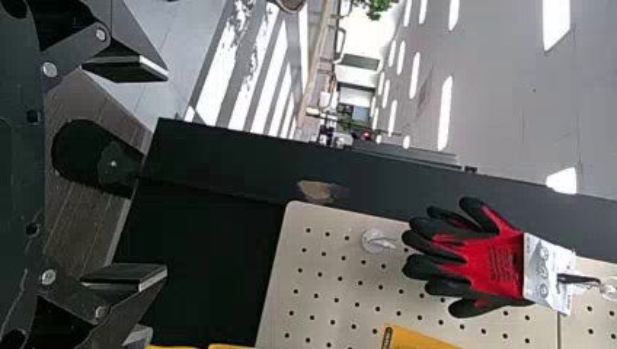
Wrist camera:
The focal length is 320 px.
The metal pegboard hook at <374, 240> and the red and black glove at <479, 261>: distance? I get 143 millimetres.
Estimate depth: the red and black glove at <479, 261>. The depth is 345 millimetres.
